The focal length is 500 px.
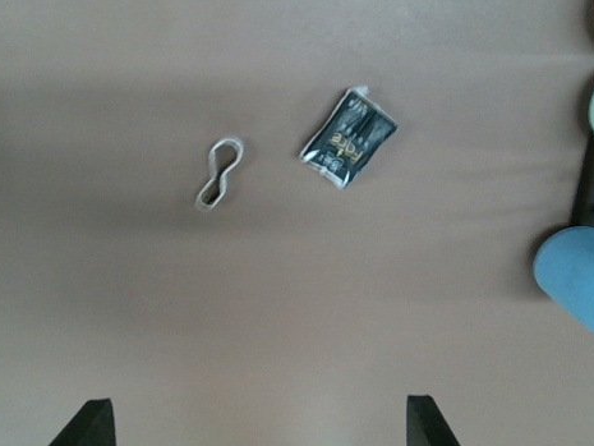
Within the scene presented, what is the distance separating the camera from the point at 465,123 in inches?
17.77

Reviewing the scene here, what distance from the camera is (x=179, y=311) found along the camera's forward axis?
1.698 ft

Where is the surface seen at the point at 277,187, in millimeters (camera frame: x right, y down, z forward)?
(-18, -34, 472)

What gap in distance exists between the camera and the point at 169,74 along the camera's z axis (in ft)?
1.422

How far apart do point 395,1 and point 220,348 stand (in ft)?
1.250

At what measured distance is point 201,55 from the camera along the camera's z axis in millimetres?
428

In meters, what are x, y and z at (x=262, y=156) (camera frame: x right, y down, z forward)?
(-0.032, -0.062, 0.461)

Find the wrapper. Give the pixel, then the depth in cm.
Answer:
(349, 136), 43.3 cm

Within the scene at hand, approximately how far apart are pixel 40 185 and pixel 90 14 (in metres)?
0.166

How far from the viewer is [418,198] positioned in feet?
1.564

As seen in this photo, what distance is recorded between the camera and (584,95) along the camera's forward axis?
1.452 ft

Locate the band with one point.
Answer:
(220, 174)

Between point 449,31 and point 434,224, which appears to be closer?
point 449,31

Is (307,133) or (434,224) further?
(434,224)

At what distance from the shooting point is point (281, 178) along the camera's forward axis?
18.46 inches

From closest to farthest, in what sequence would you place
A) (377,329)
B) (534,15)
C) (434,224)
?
(534,15) → (434,224) → (377,329)

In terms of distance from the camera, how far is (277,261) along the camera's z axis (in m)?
0.498

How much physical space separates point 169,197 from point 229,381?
0.723 feet

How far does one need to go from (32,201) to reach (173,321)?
0.183m
